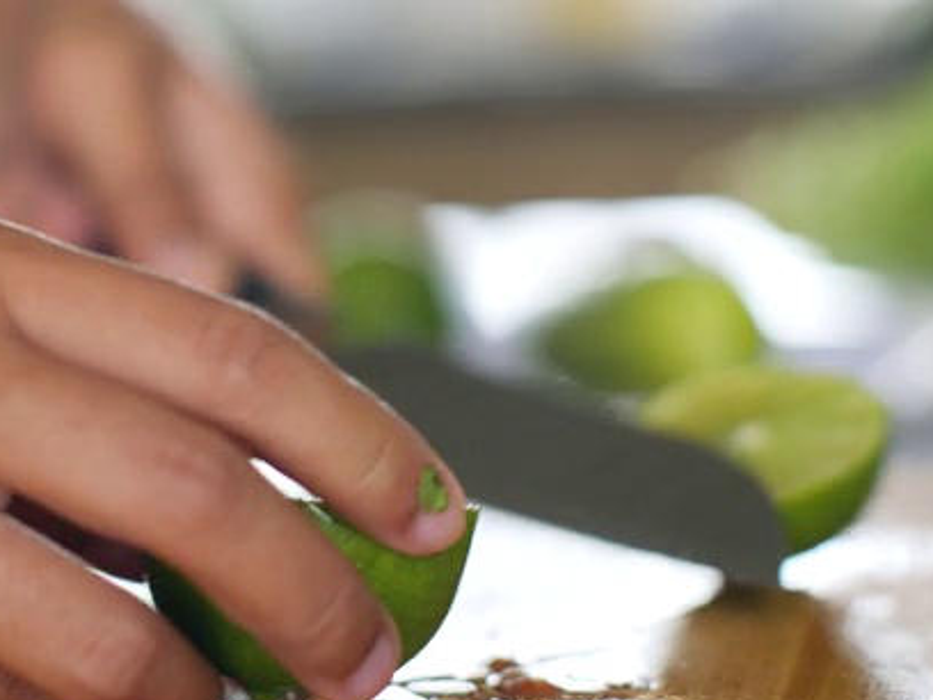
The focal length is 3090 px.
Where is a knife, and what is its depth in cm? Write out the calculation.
Pixel: (563, 458)
Opposite edges: (238, 293), (787, 554)
Size in the image = √((787 − 238)² + (554 − 293)²) = 608 px
Physical size ≈ 12.6 cm
Distance = focal length × physical size / size in the image = 3090 × 12.6 / 608 = 64.0 cm
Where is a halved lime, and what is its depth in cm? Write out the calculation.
Pixel: (373, 563)
Opposite edges: (181, 632), (463, 568)
Size in the image = √((463 − 181)² + (632 − 568)²) = 289 px
Physical size ≈ 4.9 cm
Distance = focal length × physical size / size in the image = 3090 × 4.9 / 289 = 52.4 cm
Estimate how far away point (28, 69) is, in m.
0.84
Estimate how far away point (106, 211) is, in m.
0.82
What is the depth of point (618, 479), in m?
0.63
